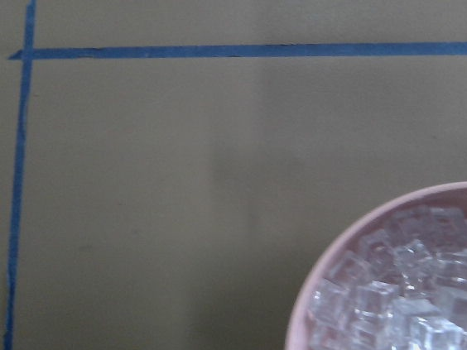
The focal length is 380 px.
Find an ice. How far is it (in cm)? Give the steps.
Pixel: (459, 305)
Opposite edges: (447, 319), (465, 291)
Size in pixels = sqrt((465 - 447)^2 + (319 - 291)^2) = 33 px
True size ≈ 2.1 cm
Depth = focal length * true size / size in pixels = 380 * 2.1 / 33 = 24.2 cm
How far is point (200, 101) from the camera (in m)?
0.324
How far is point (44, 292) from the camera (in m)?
0.344
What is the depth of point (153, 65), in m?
0.331
